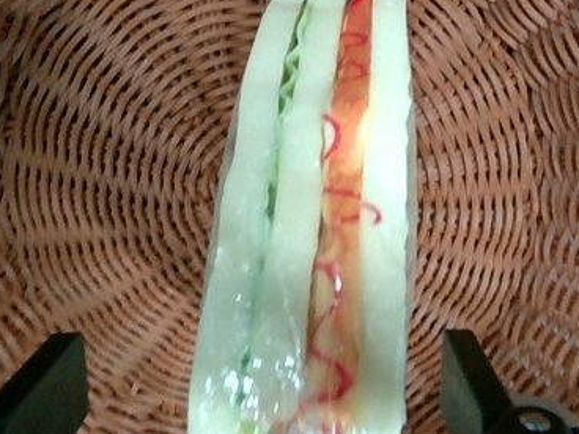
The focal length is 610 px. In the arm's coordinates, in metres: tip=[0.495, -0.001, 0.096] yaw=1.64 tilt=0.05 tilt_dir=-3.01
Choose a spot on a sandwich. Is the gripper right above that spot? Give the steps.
Sandwich: pixel (313, 252)
Spot straight below the gripper: (303, 344)
Offset right in the picture ≈ 0.003 m
Offset up in the picture ≈ 0.028 m
Picture right, in the arm's axes = (cos(yaw), sin(yaw)) = (cos(1.64), sin(1.64)) = (-0.069, 0.998)
Picture up, in the arm's axes = (-sin(yaw), cos(yaw)) = (-0.998, -0.069)
Move = offset right × picture right + offset up × picture up = 0.003 × (-0.069, 0.998) + 0.028 × (-0.998, -0.069) = (-0.028, 0.001) m
Goal = tip + move = (0.495, -0.001) + (-0.028, 0.001) = (0.467, 0.000) m
Distance to move = √((-0.028)² + 0.001²) = 0.028 m
Lined up (within 0.02 m)? 0.028 ≥ 0.02, so no
